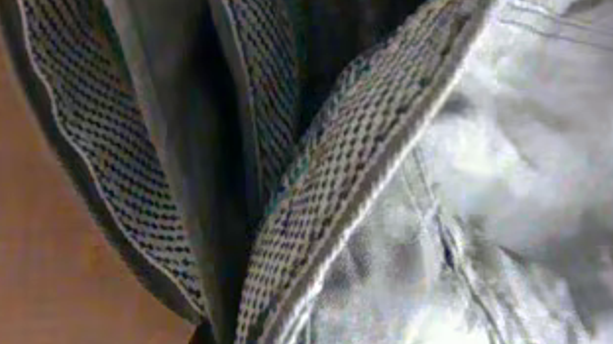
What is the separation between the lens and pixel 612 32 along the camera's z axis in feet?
0.989

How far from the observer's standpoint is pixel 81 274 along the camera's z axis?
0.673ft

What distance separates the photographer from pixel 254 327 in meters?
0.086

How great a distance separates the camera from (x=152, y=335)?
0.220m

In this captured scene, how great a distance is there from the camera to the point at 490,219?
0.260 metres

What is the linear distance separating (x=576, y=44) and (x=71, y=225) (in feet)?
0.738

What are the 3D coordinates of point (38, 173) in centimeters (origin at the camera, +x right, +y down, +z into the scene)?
(-8.5, 0.1, 19.5)

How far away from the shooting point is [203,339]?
0.086 m

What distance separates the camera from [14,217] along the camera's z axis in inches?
7.57

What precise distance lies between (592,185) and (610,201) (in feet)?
0.046

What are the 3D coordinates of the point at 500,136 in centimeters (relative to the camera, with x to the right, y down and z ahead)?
(7.6, -1.4, 26.0)

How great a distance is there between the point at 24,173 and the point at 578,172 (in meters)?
0.226

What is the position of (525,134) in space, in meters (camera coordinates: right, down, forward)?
(0.088, -0.016, 0.268)

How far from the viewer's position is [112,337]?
212mm

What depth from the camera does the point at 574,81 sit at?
0.288 m
